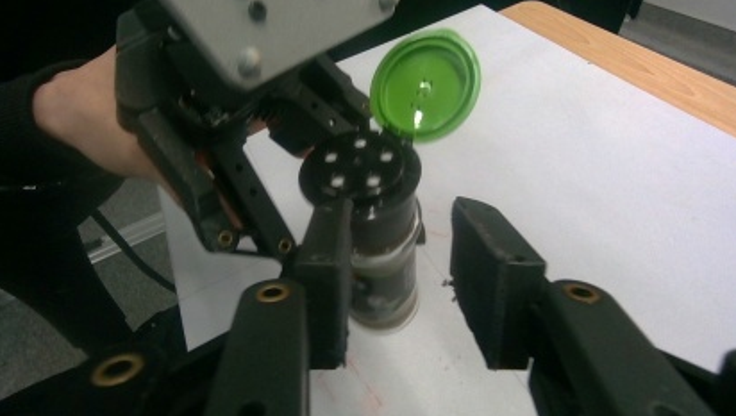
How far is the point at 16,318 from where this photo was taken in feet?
3.929

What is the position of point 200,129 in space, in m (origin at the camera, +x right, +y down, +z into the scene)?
(-0.057, -0.027, 0.132)

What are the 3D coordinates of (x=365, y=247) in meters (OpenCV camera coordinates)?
(-0.001, 0.014, 0.137)

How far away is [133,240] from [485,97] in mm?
1272

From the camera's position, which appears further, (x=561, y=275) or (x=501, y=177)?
(x=501, y=177)

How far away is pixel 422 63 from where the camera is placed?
0.470ft

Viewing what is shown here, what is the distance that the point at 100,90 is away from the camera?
175mm

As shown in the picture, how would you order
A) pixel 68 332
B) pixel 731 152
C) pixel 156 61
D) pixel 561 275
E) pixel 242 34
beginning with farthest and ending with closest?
1. pixel 68 332
2. pixel 731 152
3. pixel 561 275
4. pixel 156 61
5. pixel 242 34

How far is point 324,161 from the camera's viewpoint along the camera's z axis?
0.132m

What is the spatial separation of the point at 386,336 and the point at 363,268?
0.154 meters

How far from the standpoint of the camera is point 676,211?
0.311 m

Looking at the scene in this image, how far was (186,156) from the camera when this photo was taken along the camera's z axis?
129 millimetres

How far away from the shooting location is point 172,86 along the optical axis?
12.6 centimetres

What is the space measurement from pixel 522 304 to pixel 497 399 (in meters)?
0.209

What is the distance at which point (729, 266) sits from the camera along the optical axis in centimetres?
27.7

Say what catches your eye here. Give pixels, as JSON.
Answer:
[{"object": "small glass jar", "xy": [383, 263]}]

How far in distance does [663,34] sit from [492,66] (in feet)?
5.525

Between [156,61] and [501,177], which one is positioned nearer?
[156,61]
